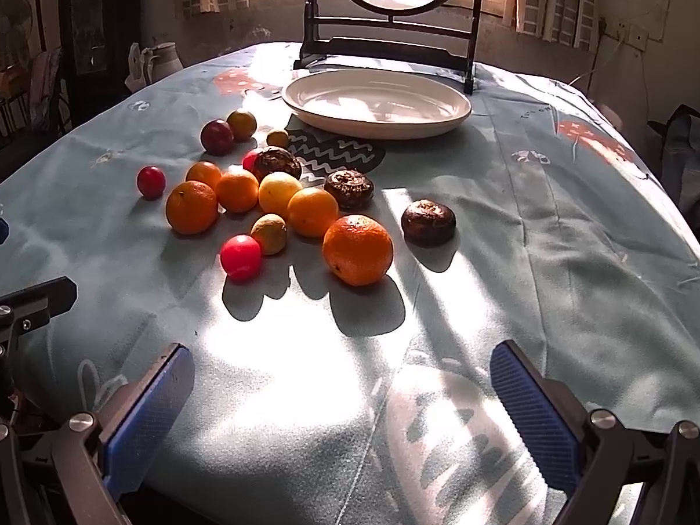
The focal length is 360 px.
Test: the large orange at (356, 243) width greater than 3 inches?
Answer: no
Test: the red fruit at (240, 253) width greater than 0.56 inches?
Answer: yes
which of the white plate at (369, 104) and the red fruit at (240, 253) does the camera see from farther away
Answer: The white plate lies farther out.
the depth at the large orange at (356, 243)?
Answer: Looks like 21.3 centimetres.
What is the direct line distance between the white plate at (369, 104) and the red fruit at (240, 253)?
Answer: ~34.8 centimetres
